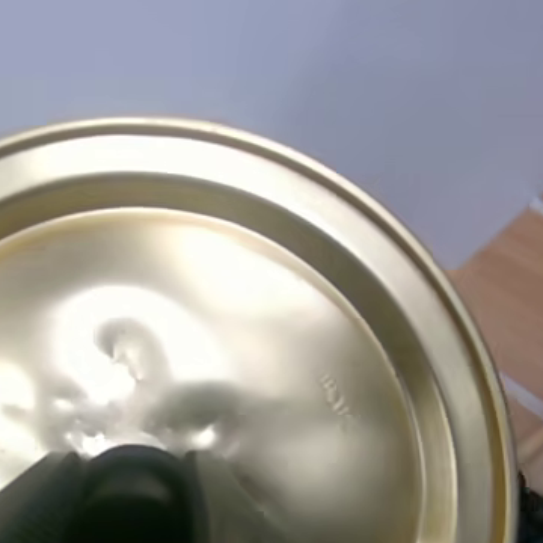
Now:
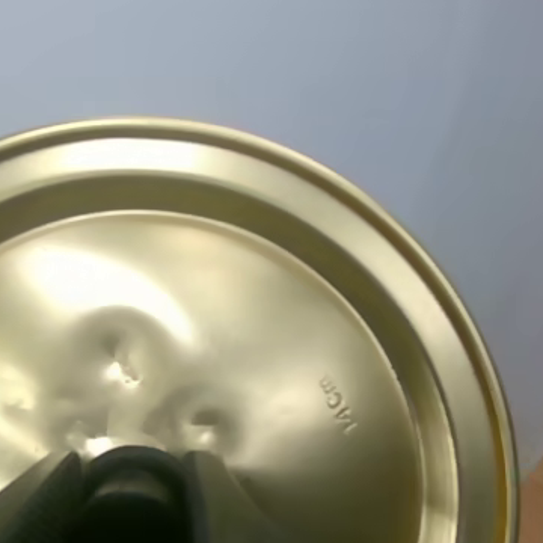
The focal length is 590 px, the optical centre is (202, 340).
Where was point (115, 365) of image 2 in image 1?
moved
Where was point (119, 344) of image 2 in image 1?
moved
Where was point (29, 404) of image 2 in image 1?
moved
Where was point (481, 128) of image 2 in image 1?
out of view
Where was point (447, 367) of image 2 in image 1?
moved
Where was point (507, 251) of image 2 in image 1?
out of view
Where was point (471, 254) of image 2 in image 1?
out of view
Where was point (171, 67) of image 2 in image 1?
out of view
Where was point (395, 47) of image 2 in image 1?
out of view
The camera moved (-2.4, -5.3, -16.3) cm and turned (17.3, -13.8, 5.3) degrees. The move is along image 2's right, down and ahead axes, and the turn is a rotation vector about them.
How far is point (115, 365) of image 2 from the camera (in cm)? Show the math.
In image 1: it moved, so can't triangulate
Depth ≈ 14.5 cm
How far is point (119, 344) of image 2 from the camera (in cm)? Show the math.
In image 1: it moved, so can't triangulate
Depth ≈ 14.6 cm
